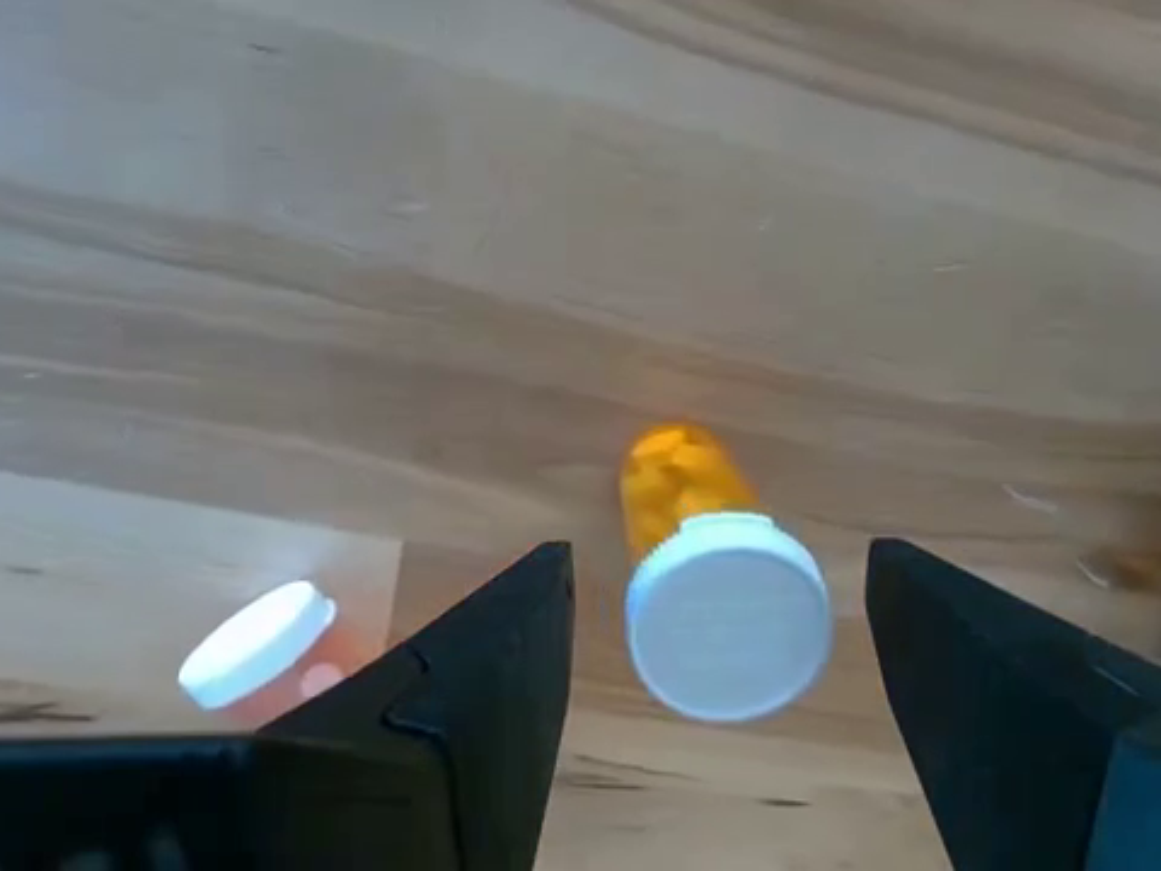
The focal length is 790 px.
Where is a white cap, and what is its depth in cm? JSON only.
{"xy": [717, 608], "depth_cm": 9.6}
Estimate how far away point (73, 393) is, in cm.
14.1
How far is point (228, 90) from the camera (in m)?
0.131
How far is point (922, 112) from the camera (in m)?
0.144
